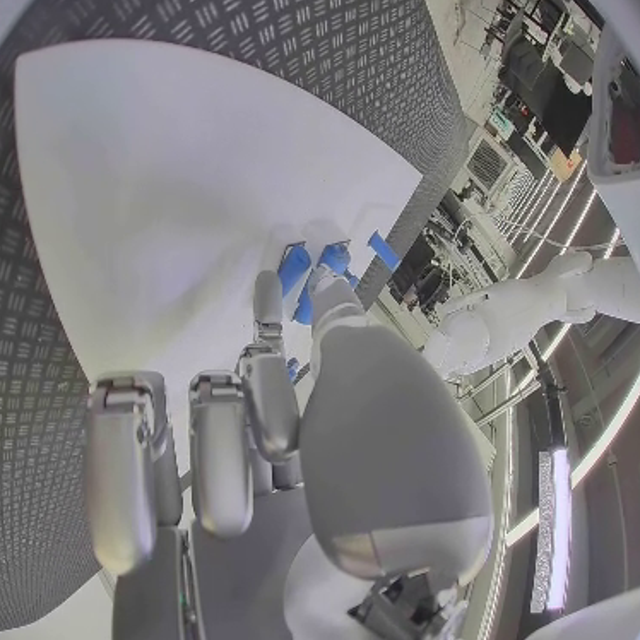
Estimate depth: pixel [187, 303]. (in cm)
around 11.5 cm

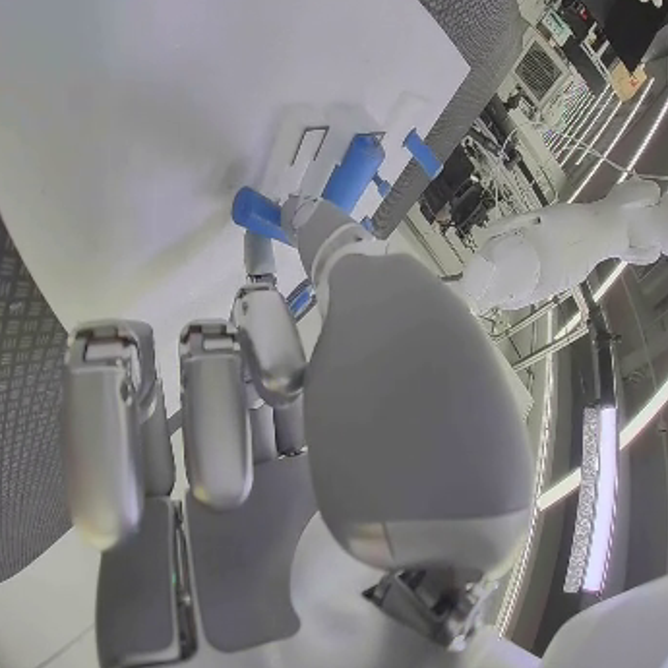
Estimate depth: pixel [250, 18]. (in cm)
around 5.6 cm

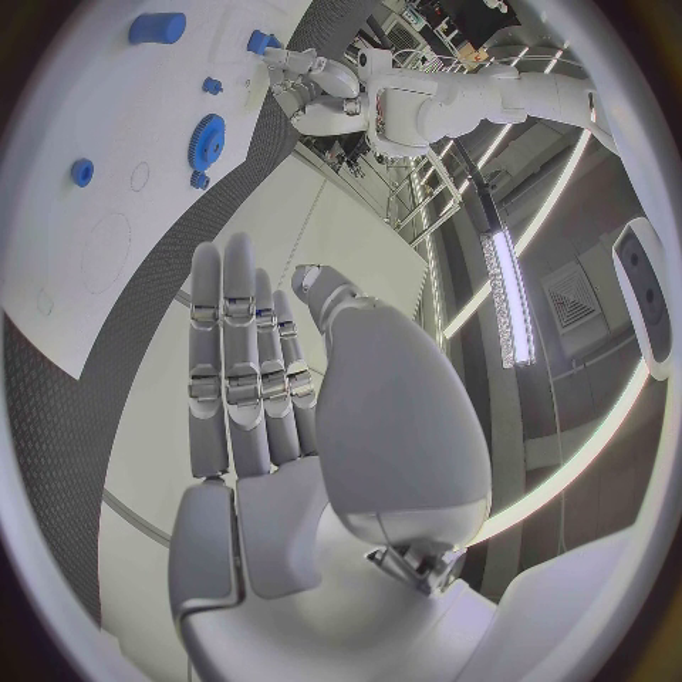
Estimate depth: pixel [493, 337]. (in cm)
around 188.7 cm

